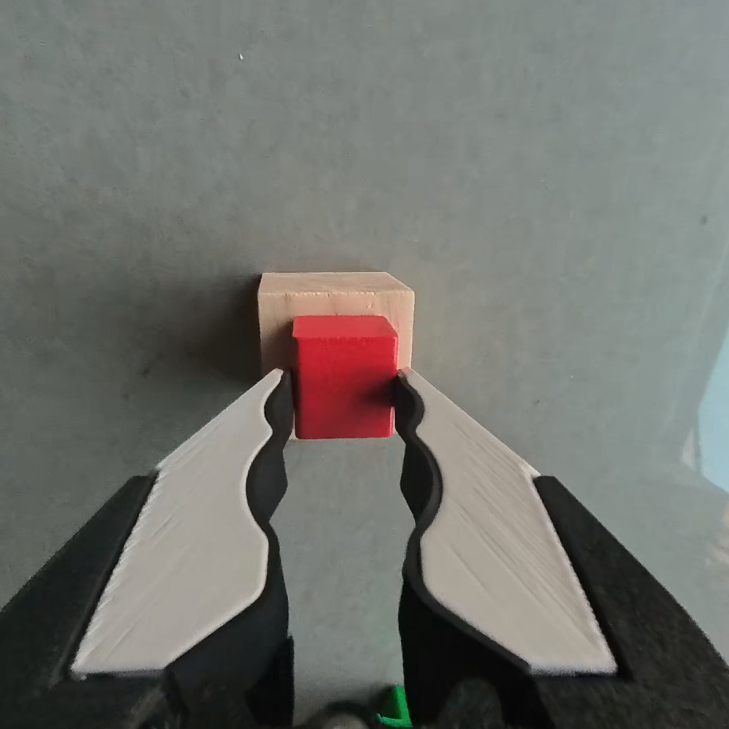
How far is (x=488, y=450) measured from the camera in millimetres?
101

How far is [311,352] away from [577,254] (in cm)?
14.4

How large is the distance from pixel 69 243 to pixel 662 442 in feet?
0.94

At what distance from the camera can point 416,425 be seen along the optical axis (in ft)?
0.36

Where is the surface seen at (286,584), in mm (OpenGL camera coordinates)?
(-42, -118, -250)

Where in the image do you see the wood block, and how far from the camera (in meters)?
[334,294], 0.160 meters

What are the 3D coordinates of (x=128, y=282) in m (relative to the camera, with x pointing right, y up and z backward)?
(-0.093, 0.031, -0.197)

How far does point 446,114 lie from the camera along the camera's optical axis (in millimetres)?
199

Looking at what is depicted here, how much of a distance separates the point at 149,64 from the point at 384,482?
0.19 m

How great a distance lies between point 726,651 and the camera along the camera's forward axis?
31.7 cm

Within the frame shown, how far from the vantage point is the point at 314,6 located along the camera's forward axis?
183 millimetres

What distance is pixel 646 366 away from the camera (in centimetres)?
24.3

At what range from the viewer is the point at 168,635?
6.1 centimetres

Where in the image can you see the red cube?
(344, 374)

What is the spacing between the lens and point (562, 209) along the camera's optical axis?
216 mm
